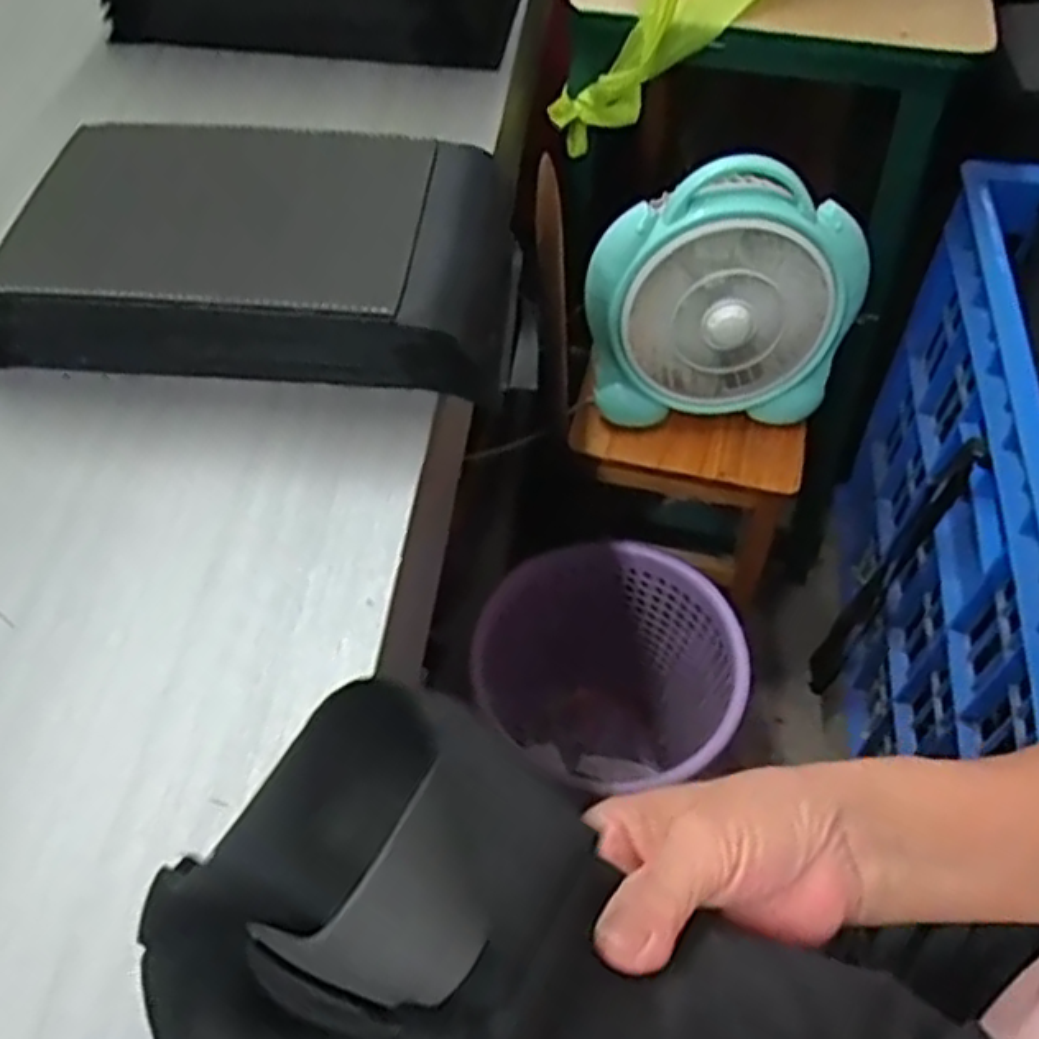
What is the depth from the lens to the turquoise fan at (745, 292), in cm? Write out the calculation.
Edges: (584, 290), (867, 290)
True size across the line of sight ≈ 25.5 cm
Size in the image = 867 - 584 = 283 px
Focal length ≈ 940 px
Depth = focal length × true size / size in the image = 940 × 25.5 / 283 = 84.7 cm
